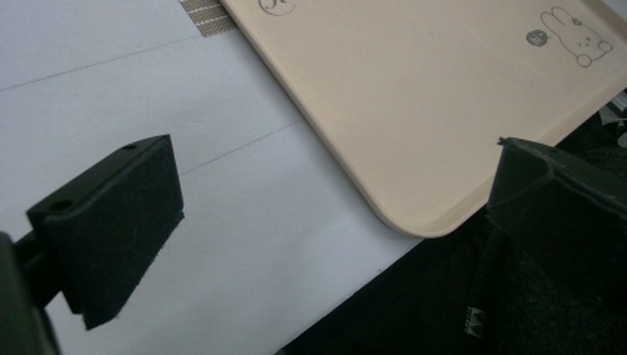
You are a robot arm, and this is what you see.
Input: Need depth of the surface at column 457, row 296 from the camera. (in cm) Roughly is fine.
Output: 25 centimeters
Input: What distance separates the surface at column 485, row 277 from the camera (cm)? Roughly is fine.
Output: 25 centimeters
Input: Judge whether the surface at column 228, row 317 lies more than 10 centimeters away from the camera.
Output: Yep
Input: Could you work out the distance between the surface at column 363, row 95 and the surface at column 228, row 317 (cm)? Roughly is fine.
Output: 17 centimeters
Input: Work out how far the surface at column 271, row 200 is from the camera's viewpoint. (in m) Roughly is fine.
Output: 0.19 meters
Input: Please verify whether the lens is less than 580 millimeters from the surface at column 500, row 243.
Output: Yep
